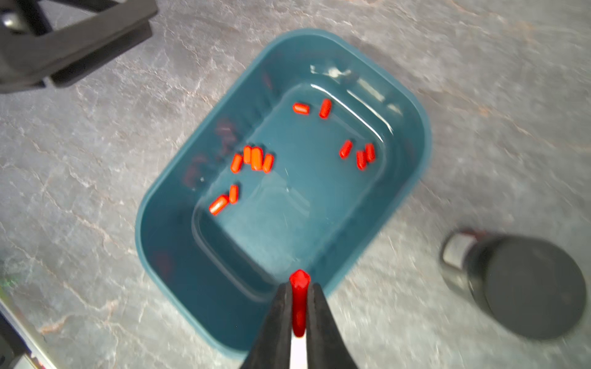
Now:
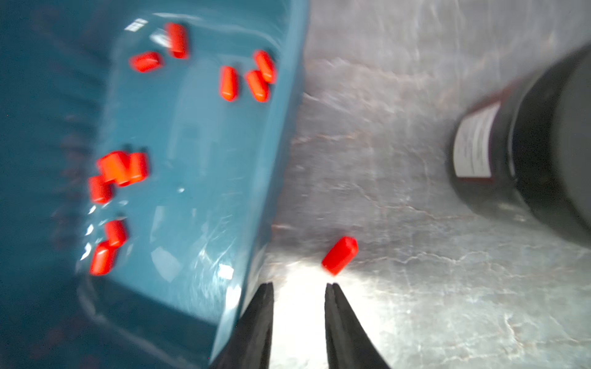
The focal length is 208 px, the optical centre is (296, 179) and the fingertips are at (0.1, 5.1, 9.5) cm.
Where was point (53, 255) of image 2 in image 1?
[186, 188]
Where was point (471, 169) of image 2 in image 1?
[452, 260]
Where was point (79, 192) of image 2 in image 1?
[224, 158]
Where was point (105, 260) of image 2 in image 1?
[221, 207]
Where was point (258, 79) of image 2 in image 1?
[363, 156]
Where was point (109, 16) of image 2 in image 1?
[292, 74]
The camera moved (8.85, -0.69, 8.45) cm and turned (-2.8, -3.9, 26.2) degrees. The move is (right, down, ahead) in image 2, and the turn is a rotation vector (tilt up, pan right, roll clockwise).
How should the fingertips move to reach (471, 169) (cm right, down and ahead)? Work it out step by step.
Same point in image 1: (452, 260)
Lens distortion: small, but non-square pixels can throw off triangulation
Depth by eye ≈ 9.5 cm
Right of the camera = (x − centre x) × depth / focal length = (471 − 296) × 9.5 / 208 = 8.0 cm
Down from the camera = (y − centre y) × depth / focal length = (169 − 179) × 9.5 / 208 = -0.5 cm
From the fingertips = (right, down, depth) − fingertips = (8.0, -0.5, 9.5) − (0.1, 5.1, 9.5) = (7.9, -5.6, 0.0) cm
If I closed now, would that point be between the fingertips? no
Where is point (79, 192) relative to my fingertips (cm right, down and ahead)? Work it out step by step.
Same point in image 1: (224, 158)
Lens distortion: small
With the camera's turn undone = (224, 158) rotated by (2.8, 3.9, -26.2) degrees = (235, 179)
Disparity in x = 235 − 79 = 156 px
Pixels from centre = 235 − 296 = -61 px
Depth = (focal length × move right − pixels from centre × move ahead) / disparity = (208 × 8.85 − (-61) × 8.45) / 156 = (1840.8 − (-515.45)) / 156 = 2356.25 / 156 = 15.1 cm
Right of the camera ≈ -15.9 cm
Down from the camera ≈ 0.9 cm
From the fingertips = (right, down, depth) − fingertips = (-15.9, 0.9, 15.1) − (0.1, 5.1, 9.5) = (-16.0, -4.2, 5.6) cm
If I closed now, would that point be between the fingertips? no
